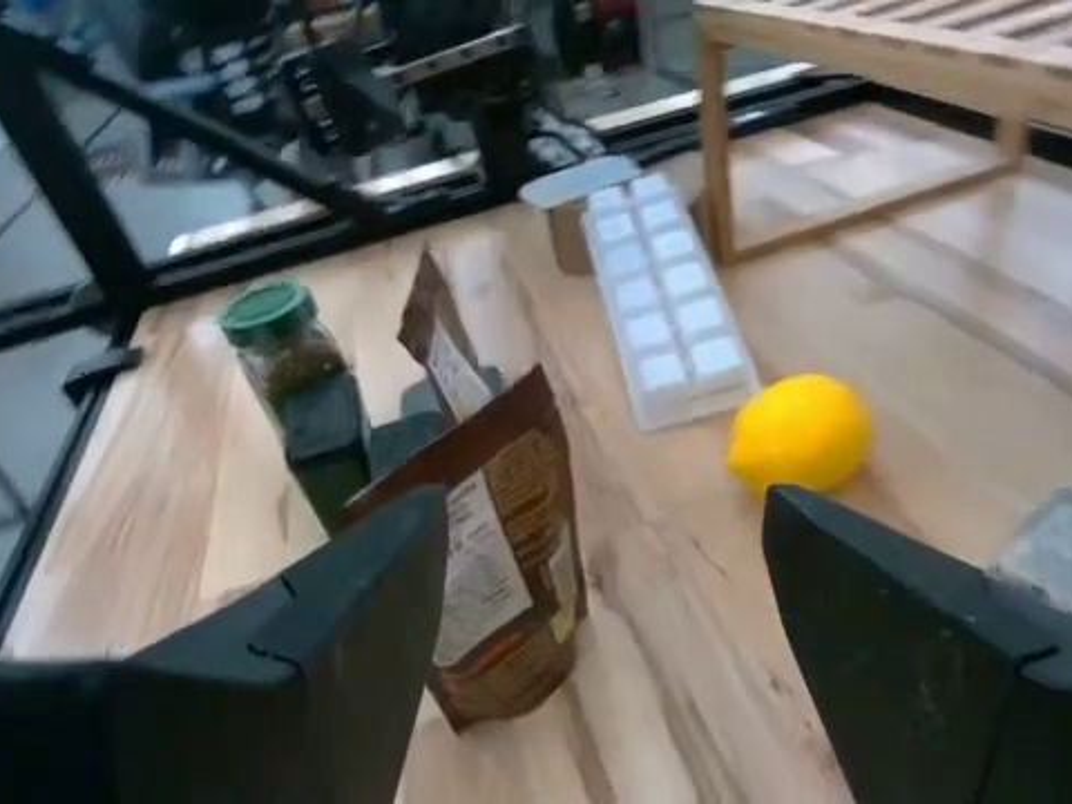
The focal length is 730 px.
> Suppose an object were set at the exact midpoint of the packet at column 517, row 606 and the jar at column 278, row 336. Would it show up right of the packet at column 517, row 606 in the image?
no
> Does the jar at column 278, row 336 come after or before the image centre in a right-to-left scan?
after
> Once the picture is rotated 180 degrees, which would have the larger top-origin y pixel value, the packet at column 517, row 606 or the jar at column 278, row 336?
the jar
